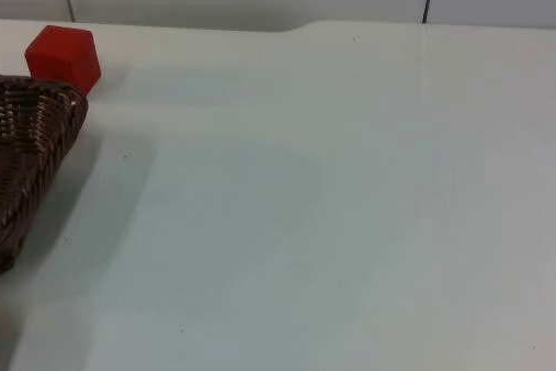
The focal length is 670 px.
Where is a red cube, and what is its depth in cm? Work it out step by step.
Pixel: (61, 55)
Opposite edges: (30, 44), (99, 66)
Size in pixels = √((99 - 30)² + (66 - 44)²) = 72 px
True size ≈ 6.6 cm
Depth = focal length · true size / size in pixels = 670 · 6.6 / 72 = 61.4 cm
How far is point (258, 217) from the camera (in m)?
0.54
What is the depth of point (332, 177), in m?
0.57
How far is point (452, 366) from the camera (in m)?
0.45
